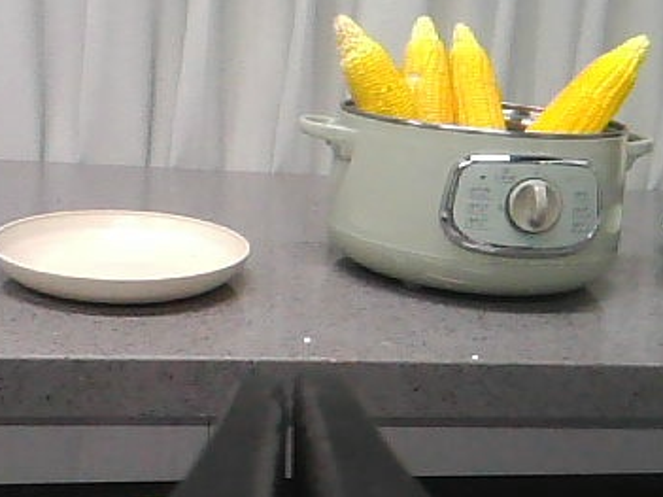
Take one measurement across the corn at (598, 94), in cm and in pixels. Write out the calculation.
True size ≈ 4.3 cm
Opposite edges: (578, 74), (616, 112)
Size in pixels = √((616 − 578)² + (112 − 74)²) = 54 px
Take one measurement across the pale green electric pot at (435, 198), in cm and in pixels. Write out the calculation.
True size ≈ 22.1 cm
Opposite edges: (333, 196), (622, 202)
Size in pixels = √((622 − 333)² + (202 − 196)²) = 289 px
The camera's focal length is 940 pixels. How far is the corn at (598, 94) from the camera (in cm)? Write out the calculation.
Depth = focal length × true size / size in pixels = 940 × 4.3 / 54 = 74.9 cm
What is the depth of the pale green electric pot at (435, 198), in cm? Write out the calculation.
Depth = focal length × true size / size in pixels = 940 × 22.1 / 289 = 71.9 cm
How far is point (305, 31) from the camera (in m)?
1.134
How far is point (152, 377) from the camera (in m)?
0.562
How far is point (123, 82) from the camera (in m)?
1.135
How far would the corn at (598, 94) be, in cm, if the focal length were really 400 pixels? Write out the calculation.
Depth = focal length × true size / size in pixels = 400 × 4.3 / 54 = 31.9 cm
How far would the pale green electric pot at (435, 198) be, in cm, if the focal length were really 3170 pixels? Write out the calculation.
Depth = focal length × true size / size in pixels = 3170 × 22.1 / 289 = 242.4 cm
